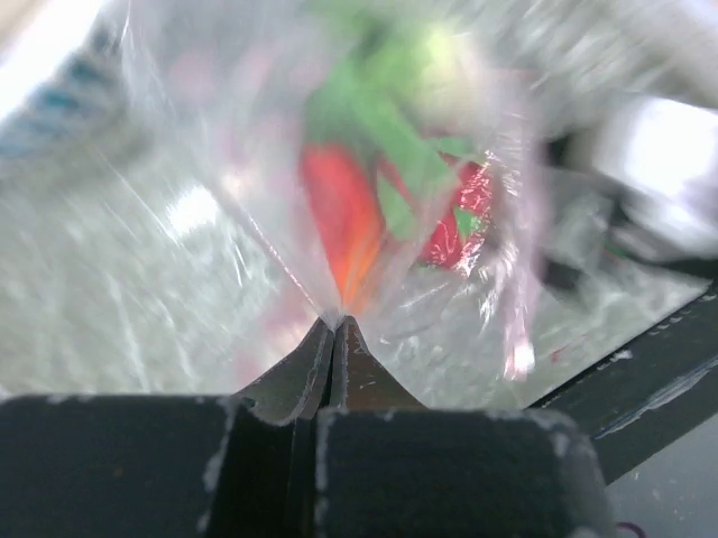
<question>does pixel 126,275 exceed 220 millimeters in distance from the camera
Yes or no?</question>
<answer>yes</answer>
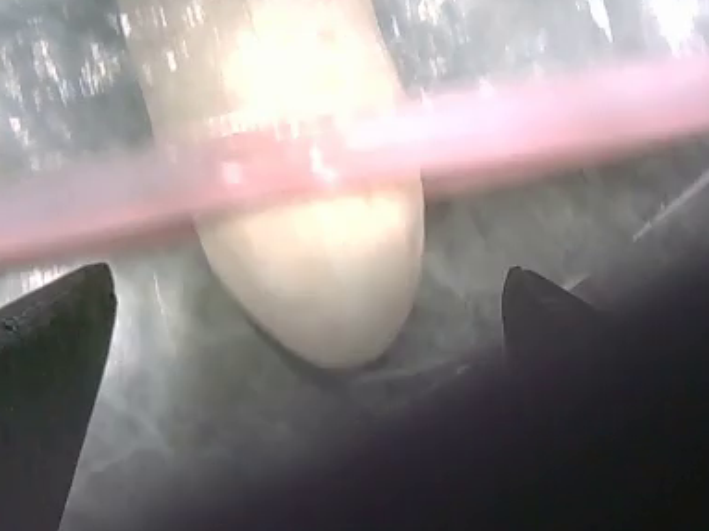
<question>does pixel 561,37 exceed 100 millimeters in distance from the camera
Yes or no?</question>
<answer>yes</answer>
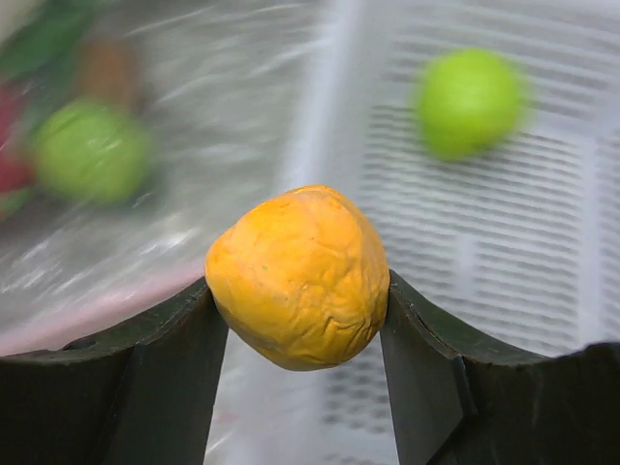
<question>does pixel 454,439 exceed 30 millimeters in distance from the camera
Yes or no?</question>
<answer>yes</answer>
